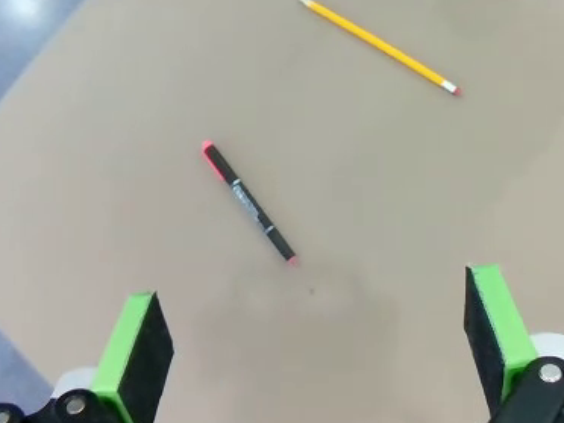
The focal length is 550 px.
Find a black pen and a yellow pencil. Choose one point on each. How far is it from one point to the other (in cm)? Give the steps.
Black pen: at (211, 152), depth ≈ 50.2 cm
Yellow pencil: at (313, 6), depth ≈ 53.7 cm
Offset across the image ≈ 17.2 cm
Depth offset = 53.7 − 50.2 = 3.5 cm
Straight-line distance = √(offset across the image² + depth offset²) = √(17.2² + 3.5²) = 17.6 cm
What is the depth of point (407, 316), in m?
0.465
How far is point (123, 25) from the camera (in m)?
0.549
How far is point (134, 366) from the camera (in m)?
0.120
